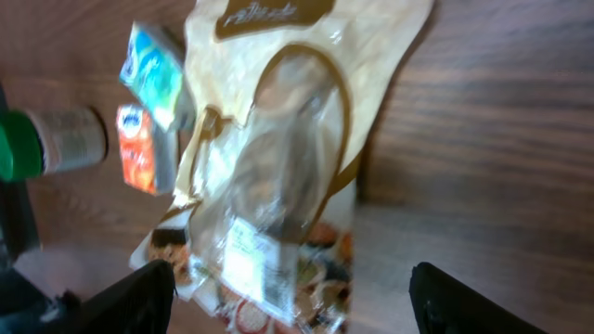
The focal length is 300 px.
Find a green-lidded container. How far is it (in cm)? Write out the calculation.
Location: (21, 149)
Opposite edges: (21, 112), (21, 179)
Apparent span = 179 - 112 = 67 px
True span ≈ 6.3 cm
Distance = focal length * true span / apparent span = 300 * 6.3 / 67 = 28.2 cm
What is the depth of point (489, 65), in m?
0.14
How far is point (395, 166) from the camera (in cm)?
17.1
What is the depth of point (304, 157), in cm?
15.1
